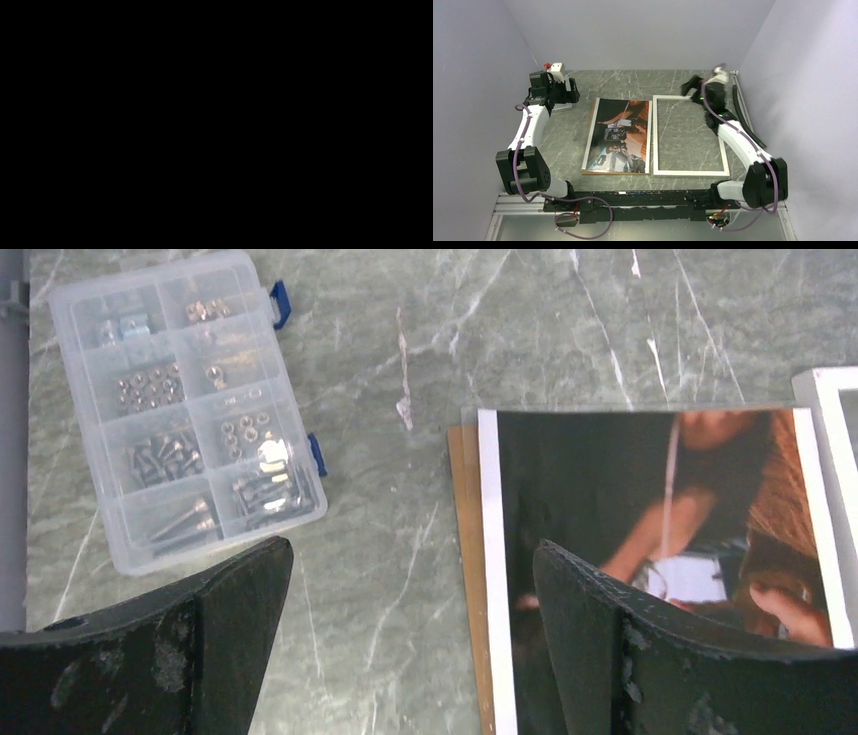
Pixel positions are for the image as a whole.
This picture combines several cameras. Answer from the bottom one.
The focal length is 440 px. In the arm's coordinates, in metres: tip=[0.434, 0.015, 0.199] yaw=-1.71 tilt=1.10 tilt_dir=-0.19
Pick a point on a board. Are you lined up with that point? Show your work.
Board: pixel (468, 533)
Going straight down, the gripper lands at: (393, 569)
Gap right in the image: about 0.057 m
Gap up in the image: about 0.027 m
Image right, in the arm's axes = (cos(yaw), sin(yaw)) = (cos(-1.71), sin(-1.71)) = (-0.139, -0.990)
Image up, in the arm's axes = (-sin(yaw), cos(yaw)) = (0.990, -0.139)
Move = gap right * image right + gap up * image up = 0.057 * (-0.139, -0.990) + 0.027 * (0.990, -0.139) = (0.019, -0.060) m
New position = tip + move = (0.434, 0.015) + (0.019, -0.060) = (0.453, -0.045) m
Length of the move = sqrt(0.019^2 + (-0.060)^2) = 0.063 m
Lined up (within 0.02 m)? 0.063 >= 0.02, so no
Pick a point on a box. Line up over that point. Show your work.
Box: pixel (187, 405)
Going straight down, the gripper lands at: (393, 569)
Gap right in the image: about -0.142 m
Gap up in the image: about 0.101 m
Image right, in the arm's axes = (cos(yaw), sin(yaw)) = (cos(-1.71), sin(-1.71)) = (-0.139, -0.990)
Image up, in the arm's axes = (-sin(yaw), cos(yaw)) = (0.990, -0.139)
Move = gap right * image right + gap up * image up = -0.142 * (-0.139, -0.990) + 0.101 * (0.990, -0.139) = (0.120, 0.127) m
New position = tip + move = (0.434, 0.015) + (0.120, 0.127) = (0.554, 0.142) m
Length of the move = sqrt(0.120^2 + 0.127^2) = 0.175 m
Lined up before the move (within 0.02 m)? 0.175 >= 0.02, so no
